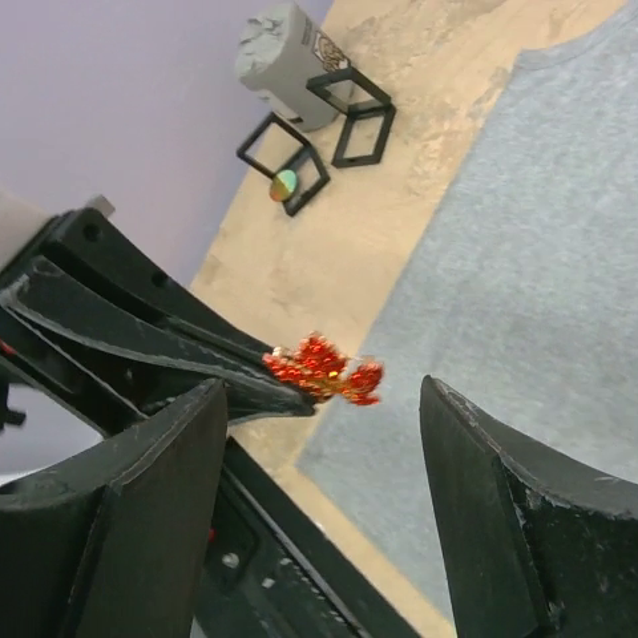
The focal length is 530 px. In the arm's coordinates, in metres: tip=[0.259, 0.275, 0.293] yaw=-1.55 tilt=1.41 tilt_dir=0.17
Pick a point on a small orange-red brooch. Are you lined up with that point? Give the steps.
Small orange-red brooch: pixel (317, 366)
Spot straight below the gripper: (607, 502)
Offset right in the image ≈ -0.030 m
Offset up in the image ≈ 0.026 m
Image right, in the arm's axes = (cos(yaw), sin(yaw)) = (cos(-1.55), sin(-1.55)) = (0.021, -1.000)
Image up, in the arm's axes = (-sin(yaw), cos(yaw)) = (1.000, 0.021)
Move = offset right × image right + offset up × image up = -0.030 × (0.021, -1.000) + 0.026 × (1.000, 0.021) = (0.025, 0.031) m
Target = tip + move = (0.259, 0.275) + (0.025, 0.031) = (0.284, 0.306) m
Distance to move = √(0.025² + 0.031²) = 0.040 m
Lined up (within 0.02 m)? 0.040 ≥ 0.02, so no
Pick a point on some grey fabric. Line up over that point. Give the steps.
Grey fabric: pixel (568, 291)
Spot straight below the gripper: (607, 502)
Offset right in the image ≈ 0.009 m (measured in the arm's xy plane; from this camera angle, the point appears left of the landing spot)
Offset up in the image ≈ 0.150 m
Image right, in the arm's axes = (cos(yaw), sin(yaw)) = (cos(-1.55), sin(-1.55)) = (0.021, -1.000)
Image up, in the arm's axes = (-sin(yaw), cos(yaw)) = (1.000, 0.021)
Move = offset right × image right + offset up × image up = 0.009 × (0.021, -1.000) + 0.150 × (1.000, 0.021) = (0.150, -0.006) m
Target = tip + move = (0.259, 0.275) + (0.150, -0.006) = (0.409, 0.269) m
Distance to move = √(0.150² + (-0.006)²) = 0.150 m
Lined up already (within 0.02 m)? 0.150 ≥ 0.02, so no
